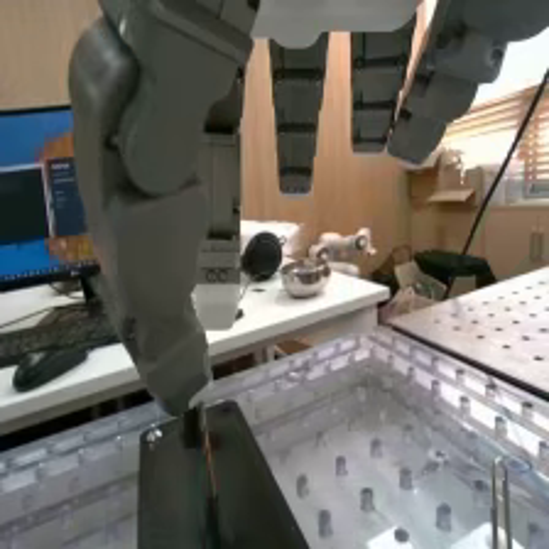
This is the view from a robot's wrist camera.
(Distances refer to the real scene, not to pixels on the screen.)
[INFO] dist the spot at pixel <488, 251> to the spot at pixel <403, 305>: 0.968 m
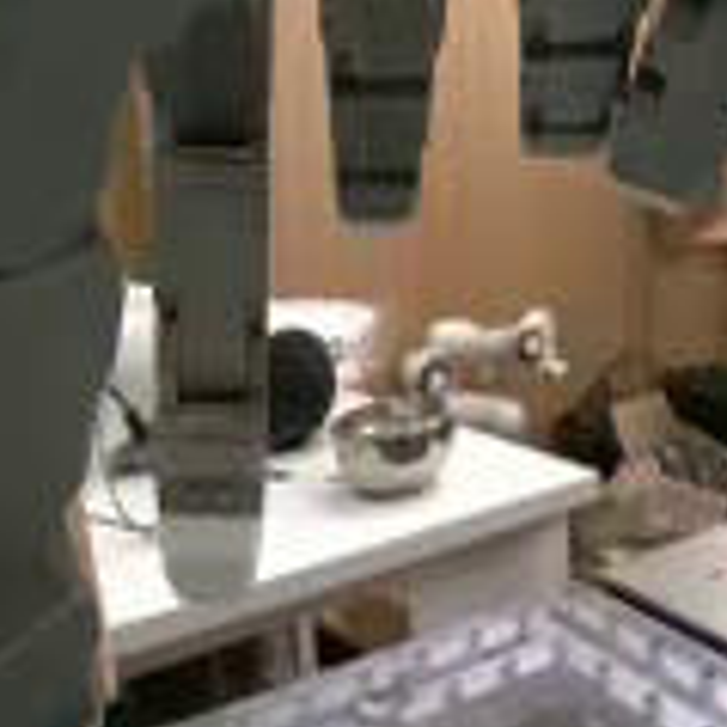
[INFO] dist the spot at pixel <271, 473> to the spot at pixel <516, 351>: 2.045 m
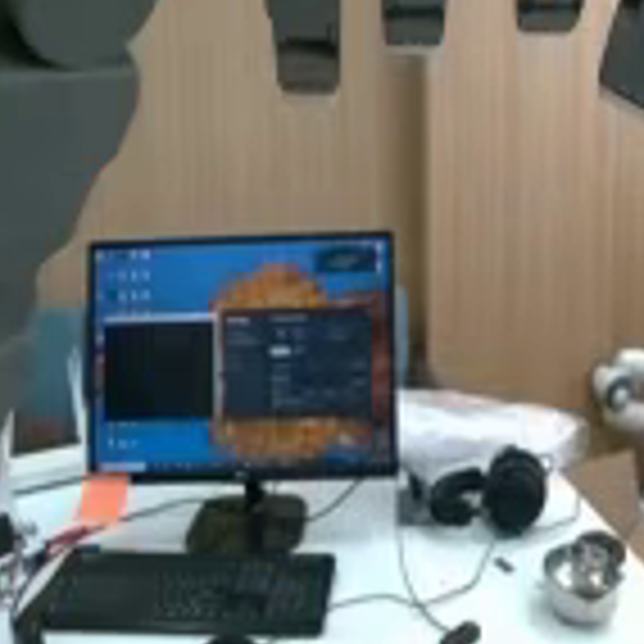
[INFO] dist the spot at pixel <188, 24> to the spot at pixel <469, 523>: 2.244 m
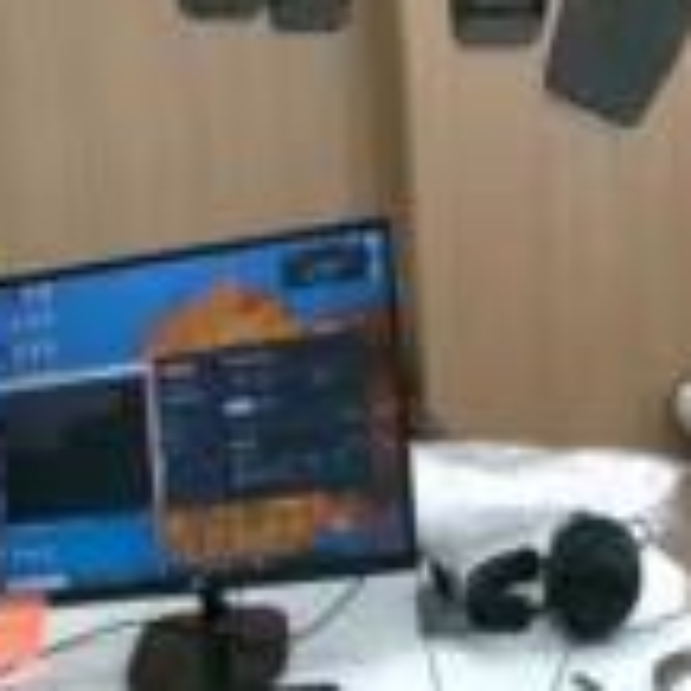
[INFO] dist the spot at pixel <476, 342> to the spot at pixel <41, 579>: 1.802 m
